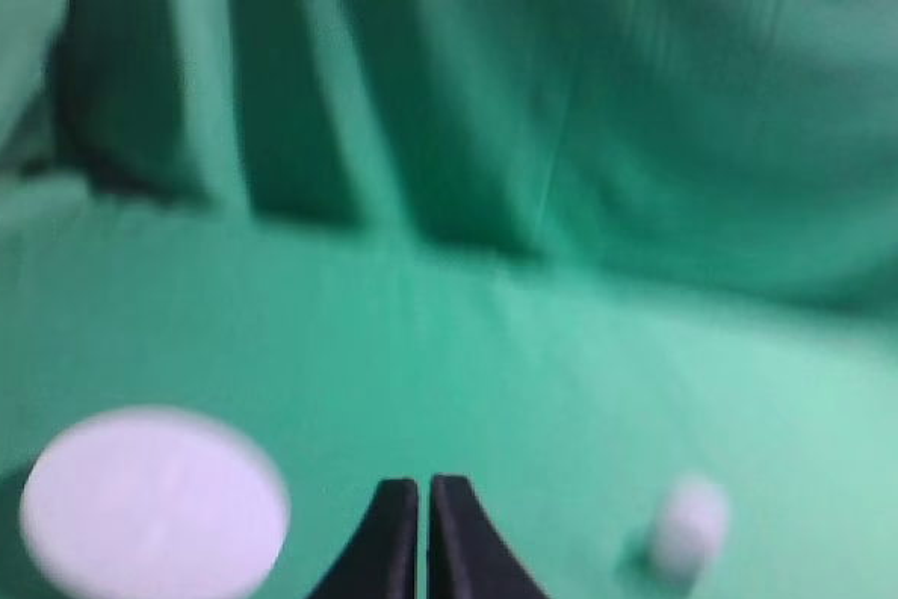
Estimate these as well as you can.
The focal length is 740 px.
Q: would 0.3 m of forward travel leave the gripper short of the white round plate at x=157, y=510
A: no
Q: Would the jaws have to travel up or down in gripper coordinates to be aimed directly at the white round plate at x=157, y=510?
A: down
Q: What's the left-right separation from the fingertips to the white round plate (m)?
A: left: 0.117 m
